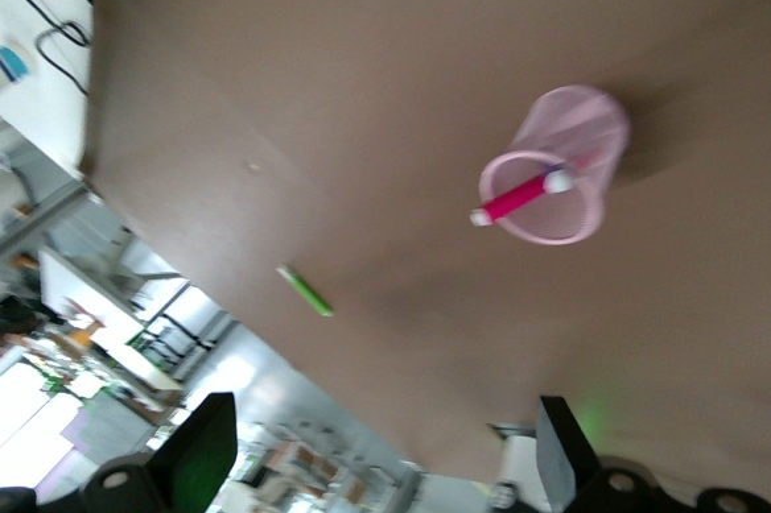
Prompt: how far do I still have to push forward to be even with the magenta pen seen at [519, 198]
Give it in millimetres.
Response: 234 mm from the fingertips.

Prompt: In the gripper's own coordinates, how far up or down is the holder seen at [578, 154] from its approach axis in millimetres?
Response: Just 83 mm up.

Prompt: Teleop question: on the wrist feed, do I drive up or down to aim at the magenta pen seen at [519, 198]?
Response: Direction: up.

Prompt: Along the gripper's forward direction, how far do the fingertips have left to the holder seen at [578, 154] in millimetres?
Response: Something like 201 mm.

